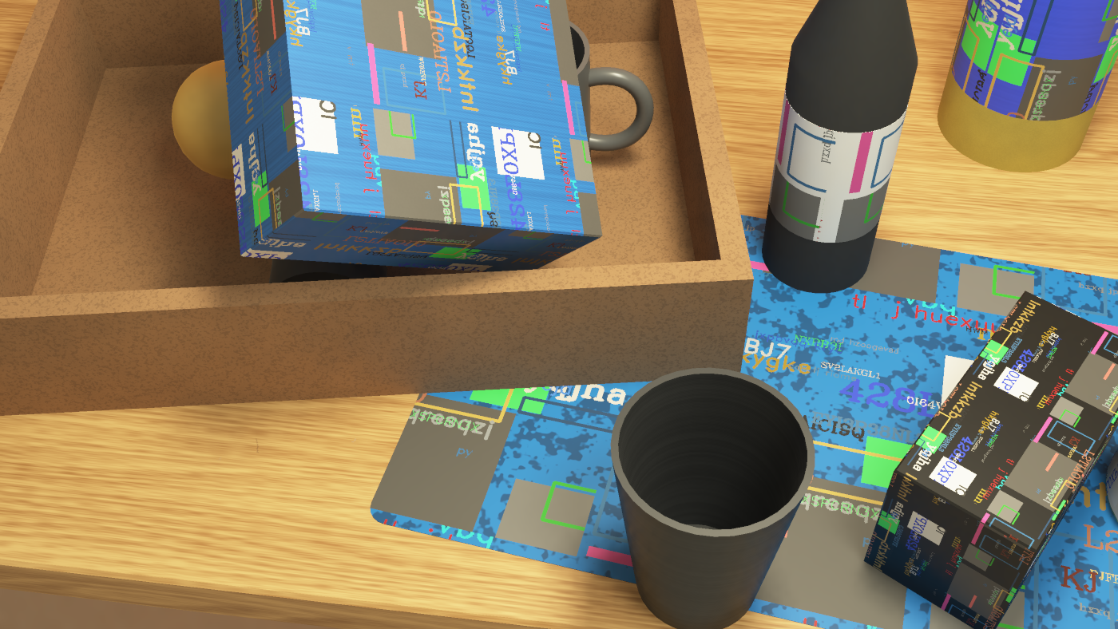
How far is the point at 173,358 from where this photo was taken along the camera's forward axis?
0.589m

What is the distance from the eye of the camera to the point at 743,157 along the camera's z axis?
0.732 meters

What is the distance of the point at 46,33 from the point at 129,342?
24.2 cm

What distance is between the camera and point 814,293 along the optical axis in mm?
657

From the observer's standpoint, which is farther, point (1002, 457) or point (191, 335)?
point (191, 335)

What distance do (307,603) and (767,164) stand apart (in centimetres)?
37.6

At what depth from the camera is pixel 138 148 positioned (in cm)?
74.8

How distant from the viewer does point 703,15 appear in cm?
82.9

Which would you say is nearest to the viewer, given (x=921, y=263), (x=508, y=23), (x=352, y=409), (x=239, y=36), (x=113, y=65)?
(x=239, y=36)

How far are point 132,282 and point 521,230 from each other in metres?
0.259

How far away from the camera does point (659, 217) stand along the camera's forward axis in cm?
69.5

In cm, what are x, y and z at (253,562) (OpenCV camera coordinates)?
(-14.3, 11.6, 55.8)

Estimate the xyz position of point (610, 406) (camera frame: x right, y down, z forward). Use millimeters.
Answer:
(26, 47, 611)

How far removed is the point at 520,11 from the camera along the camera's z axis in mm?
579

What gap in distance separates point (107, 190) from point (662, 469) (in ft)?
1.319

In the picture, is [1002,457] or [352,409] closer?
[1002,457]

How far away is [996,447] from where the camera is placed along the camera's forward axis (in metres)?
0.497
